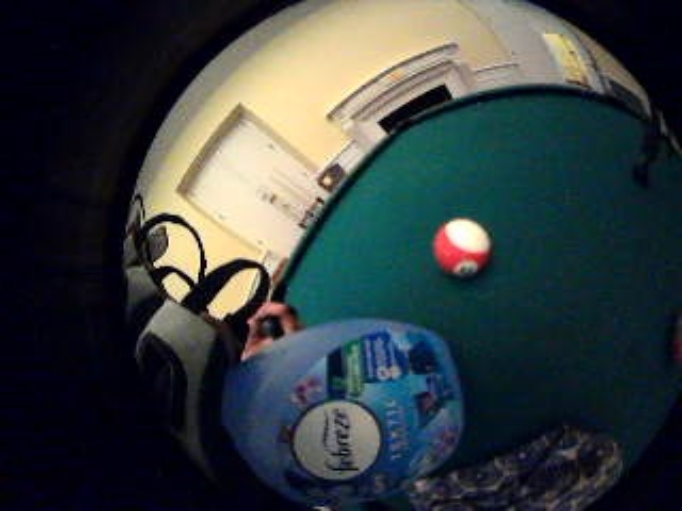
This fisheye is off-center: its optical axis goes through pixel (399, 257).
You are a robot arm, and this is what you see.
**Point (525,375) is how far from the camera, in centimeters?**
Approximately 10.4 cm

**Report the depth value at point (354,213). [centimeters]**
Approximately 55.4 cm

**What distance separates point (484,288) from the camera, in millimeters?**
Approximately 176 mm

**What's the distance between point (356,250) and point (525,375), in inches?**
Approximately 15.6 in

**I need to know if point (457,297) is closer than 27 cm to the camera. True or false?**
True

